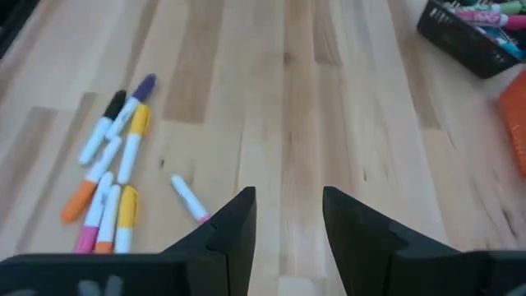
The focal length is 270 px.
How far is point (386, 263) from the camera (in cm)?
6.0
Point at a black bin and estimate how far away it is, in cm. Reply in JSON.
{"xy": [449, 33], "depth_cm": 37.9}
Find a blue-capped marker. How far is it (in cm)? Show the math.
Pixel: (143, 91)
Edge pixels: (106, 138), (155, 75)
Size in pixels = √((155 - 106)² + (138 - 75)²) = 80 px
Physical size ≈ 8.9 cm
Distance = focal length · physical size / size in pixels = 270 · 8.9 / 80 = 30.0 cm
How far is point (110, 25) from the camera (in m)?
0.34
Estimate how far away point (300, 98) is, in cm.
32.8
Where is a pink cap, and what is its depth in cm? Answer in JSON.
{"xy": [85, 246], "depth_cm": 21.6}
